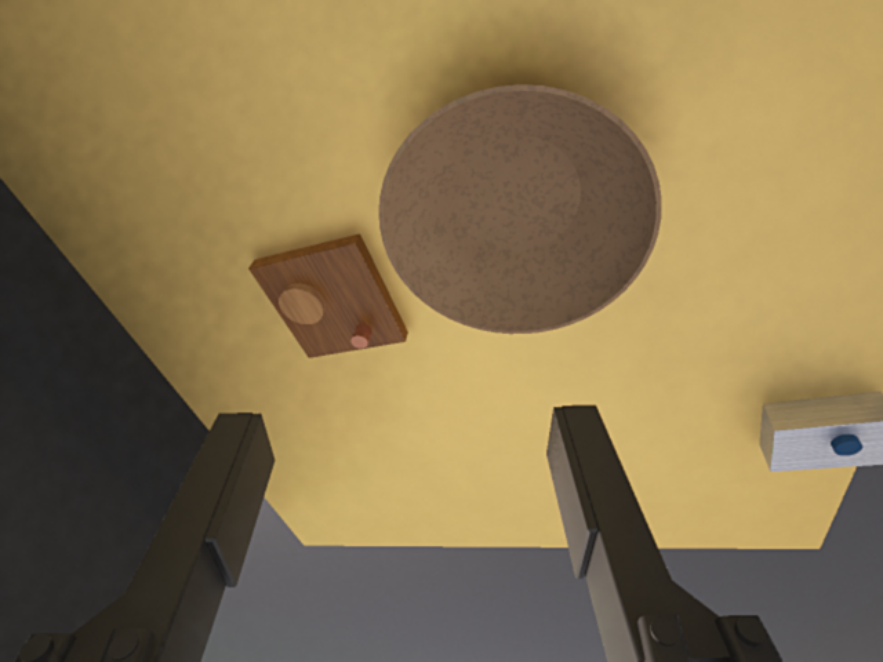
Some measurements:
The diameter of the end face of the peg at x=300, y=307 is 34mm.
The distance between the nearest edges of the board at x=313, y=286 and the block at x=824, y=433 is 290mm.
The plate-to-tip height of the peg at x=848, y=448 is 7mm.
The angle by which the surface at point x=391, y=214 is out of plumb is 27°.
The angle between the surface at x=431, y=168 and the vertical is 48°.
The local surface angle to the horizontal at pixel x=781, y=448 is 1°.
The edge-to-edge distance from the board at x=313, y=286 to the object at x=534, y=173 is 46mm.
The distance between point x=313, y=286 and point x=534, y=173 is 176mm.
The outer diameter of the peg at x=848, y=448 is 18mm.
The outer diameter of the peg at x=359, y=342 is 13mm.
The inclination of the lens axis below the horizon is 48°.
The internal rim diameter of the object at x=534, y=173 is 148mm.
